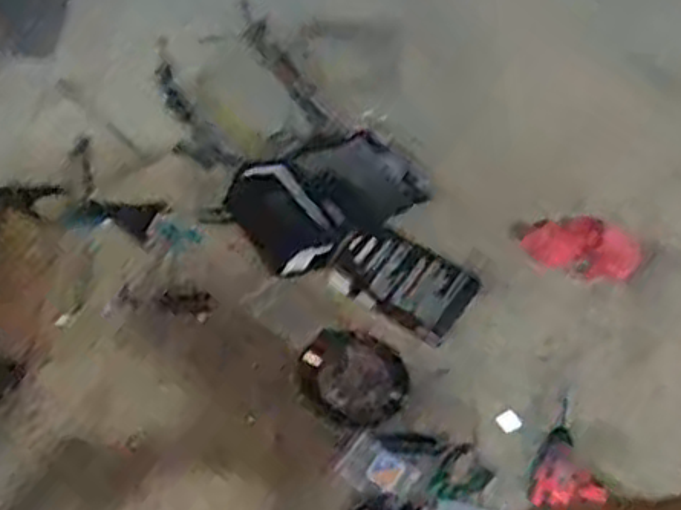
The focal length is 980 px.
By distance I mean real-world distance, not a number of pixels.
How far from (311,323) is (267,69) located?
521mm

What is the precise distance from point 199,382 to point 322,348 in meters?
0.192

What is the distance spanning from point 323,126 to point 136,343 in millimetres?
509

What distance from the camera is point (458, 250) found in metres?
1.716

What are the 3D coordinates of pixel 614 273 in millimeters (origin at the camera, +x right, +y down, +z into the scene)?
(448, 29, 1640)

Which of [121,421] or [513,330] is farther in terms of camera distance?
[513,330]

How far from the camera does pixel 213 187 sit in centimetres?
173.3

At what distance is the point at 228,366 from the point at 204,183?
414 millimetres

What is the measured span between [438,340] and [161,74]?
72.8 centimetres

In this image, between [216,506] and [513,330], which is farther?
[513,330]

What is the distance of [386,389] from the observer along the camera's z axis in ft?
4.943

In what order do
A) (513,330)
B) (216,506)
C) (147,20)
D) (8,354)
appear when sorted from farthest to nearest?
(147,20)
(513,330)
(8,354)
(216,506)

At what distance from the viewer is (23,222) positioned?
5.060 feet

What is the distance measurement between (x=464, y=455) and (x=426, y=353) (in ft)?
0.553

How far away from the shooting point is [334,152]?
1750 millimetres

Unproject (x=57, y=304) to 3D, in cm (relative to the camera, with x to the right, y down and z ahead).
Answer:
(-44.8, 7.8, 153.3)

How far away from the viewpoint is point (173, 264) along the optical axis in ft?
5.047

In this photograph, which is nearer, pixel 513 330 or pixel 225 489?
pixel 225 489

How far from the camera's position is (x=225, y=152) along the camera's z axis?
179.2 cm

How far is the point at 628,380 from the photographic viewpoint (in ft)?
5.298

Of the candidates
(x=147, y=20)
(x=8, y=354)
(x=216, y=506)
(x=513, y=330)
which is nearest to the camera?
(x=216, y=506)

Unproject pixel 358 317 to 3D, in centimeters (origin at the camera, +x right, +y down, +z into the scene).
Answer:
(2.8, 9.8, 154.6)

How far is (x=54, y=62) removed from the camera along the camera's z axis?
1.761 metres
